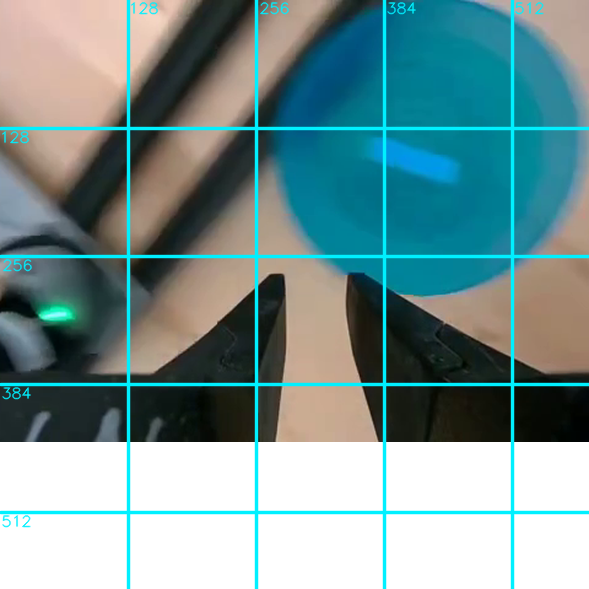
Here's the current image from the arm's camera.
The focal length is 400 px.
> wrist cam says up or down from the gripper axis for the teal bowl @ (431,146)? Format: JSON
{"answer": "up"}
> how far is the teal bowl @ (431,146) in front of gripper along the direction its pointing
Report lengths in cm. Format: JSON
{"answer_cm": 10.1}
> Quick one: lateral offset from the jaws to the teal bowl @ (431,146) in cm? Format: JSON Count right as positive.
{"right_cm": 6.5}
